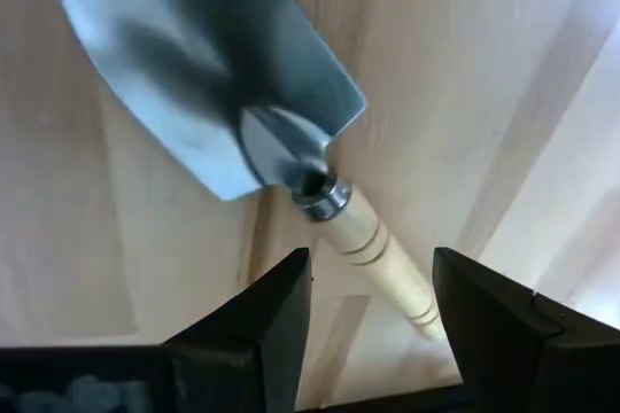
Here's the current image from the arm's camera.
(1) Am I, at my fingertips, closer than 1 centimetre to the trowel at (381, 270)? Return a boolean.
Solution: False
